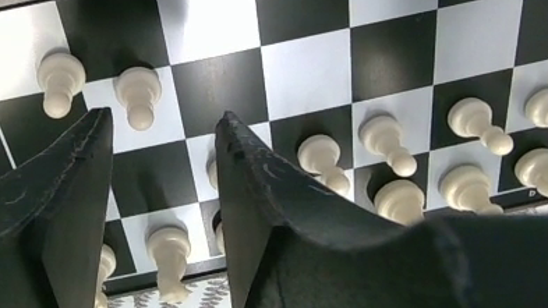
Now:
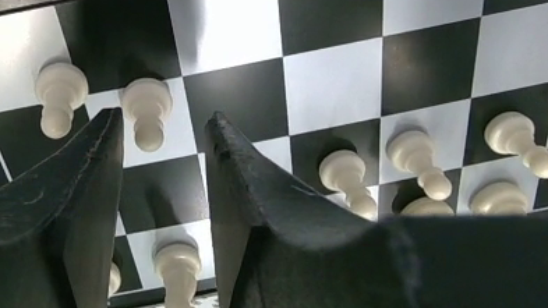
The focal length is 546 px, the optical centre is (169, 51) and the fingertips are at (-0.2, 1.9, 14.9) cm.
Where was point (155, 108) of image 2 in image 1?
[146, 93]
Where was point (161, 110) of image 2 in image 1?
[151, 95]
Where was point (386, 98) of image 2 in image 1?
[356, 85]
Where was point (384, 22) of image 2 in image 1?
[350, 15]
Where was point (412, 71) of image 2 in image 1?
[378, 60]
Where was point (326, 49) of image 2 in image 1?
[300, 39]
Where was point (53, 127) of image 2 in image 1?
[56, 106]
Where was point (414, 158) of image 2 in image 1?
[384, 140]
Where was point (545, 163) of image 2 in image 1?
[500, 141]
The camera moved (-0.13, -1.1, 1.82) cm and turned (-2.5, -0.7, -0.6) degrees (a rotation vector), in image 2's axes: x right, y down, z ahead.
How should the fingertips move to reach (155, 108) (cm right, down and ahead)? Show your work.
Match in image 1: (146, 93)
Lens distortion: small
Without the rotation = (146, 93) rotated by (2.5, 0.7, 0.6) degrees = (152, 69)
Disparity in y = 69 - 108 = -39 px
Pixels from centre = 69 - 51 = 18 px
Depth = (focal length · move down - pixels from centre · move ahead) / disparity = (546 · (-1.1) - 18 · 1.82) / (-39) = (-600.6 - 32.76) / (-39) = -633.36 / (-39) = 16.2 cm
Right of the camera = (x - centre x) · depth / focal length = (155 - 169) · 16.2 / 546 = -0.4 cm
Down from the camera = (y - centre y) · depth / focal length = (108 - 51) · 16.2 / 546 = 1.7 cm
From the fingertips = (right, down, depth) - fingertips = (-0.4, 1.7, 16.2) - (-0.2, 1.9, 14.9) = (-0.2, -0.2, 1.3) cm
Between the fingers? maybe
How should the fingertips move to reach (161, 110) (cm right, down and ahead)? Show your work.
Match in image 1: (151, 95)
Lens distortion: small
Without the rotation = (151, 95) rotated by (2.5, 0.7, 0.6) degrees = (157, 71)
Disparity in y = 71 - 110 = -39 px
Pixels from centre = 71 - 51 = 20 px
Depth = (focal length · move down - pixels from centre · move ahead) / disparity = (546 · (-1.1) - 20 · 1.82) / (-39) = (-600.6 - 36.4) / (-39) = -637 / (-39) = 16.3 cm
Right of the camera = (x - centre x) · depth / focal length = (161 - 169) · 16.3 / 546 = -0.2 cm
Down from the camera = (y - centre y) · depth / focal length = (110 - 51) · 16.3 / 546 = 1.8 cm
From the fingertips = (right, down, depth) - fingertips = (-0.2, 1.8, 16.3) - (-0.2, 1.9, 14.9) = (0.0, -0.1, 1.4) cm
Between the fingers? maybe
